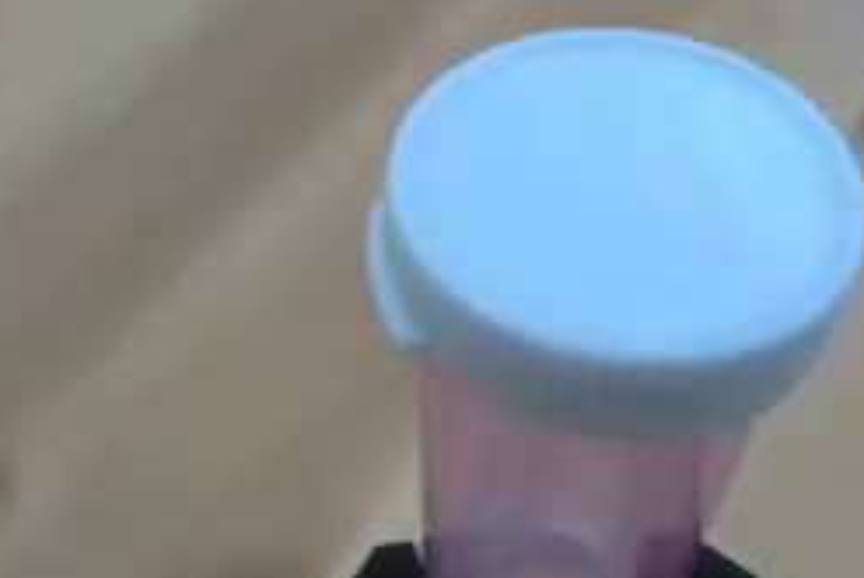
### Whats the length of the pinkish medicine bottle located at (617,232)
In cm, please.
4.4cm.

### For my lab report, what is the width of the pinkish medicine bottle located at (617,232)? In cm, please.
2.7cm.

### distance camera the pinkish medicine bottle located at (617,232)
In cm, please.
6.4cm.

